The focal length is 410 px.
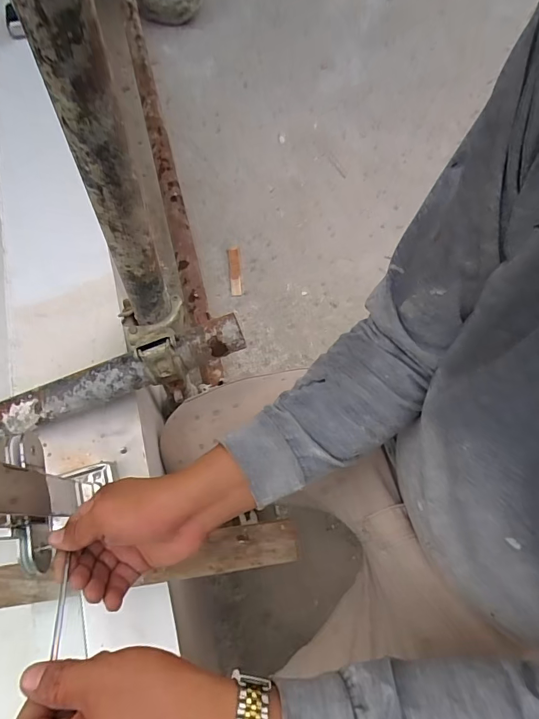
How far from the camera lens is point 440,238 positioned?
0.303 m

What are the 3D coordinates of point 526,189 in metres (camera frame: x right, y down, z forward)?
(0.138, -0.092, 0.232)

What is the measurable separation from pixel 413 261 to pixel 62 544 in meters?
0.369

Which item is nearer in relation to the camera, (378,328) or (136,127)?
(378,328)

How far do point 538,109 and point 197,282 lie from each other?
704 mm

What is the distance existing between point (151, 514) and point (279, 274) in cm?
74.4

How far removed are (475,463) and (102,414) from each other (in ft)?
1.401

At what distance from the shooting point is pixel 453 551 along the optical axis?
355 millimetres

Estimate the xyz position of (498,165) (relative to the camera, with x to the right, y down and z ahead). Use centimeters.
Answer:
(13.1, -11.1, 24.6)

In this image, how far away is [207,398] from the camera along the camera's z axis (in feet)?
1.994

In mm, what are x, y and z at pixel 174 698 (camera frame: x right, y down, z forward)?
(-55, 193, 229)

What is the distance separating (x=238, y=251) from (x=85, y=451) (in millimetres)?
608

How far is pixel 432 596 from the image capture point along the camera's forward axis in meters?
0.404

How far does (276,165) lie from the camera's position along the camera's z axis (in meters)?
1.114

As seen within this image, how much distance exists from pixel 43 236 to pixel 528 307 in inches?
23.80

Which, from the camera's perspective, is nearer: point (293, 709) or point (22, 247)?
point (293, 709)

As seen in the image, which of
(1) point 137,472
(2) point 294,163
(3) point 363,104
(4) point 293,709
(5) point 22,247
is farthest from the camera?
(3) point 363,104

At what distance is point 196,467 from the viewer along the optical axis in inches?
13.41

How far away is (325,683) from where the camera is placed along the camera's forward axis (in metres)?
0.263

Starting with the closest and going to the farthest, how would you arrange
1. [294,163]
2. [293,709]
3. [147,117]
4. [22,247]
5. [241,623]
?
1. [293,709]
2. [22,247]
3. [241,623]
4. [147,117]
5. [294,163]

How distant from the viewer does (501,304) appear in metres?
0.252

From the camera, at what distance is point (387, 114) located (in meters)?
1.234
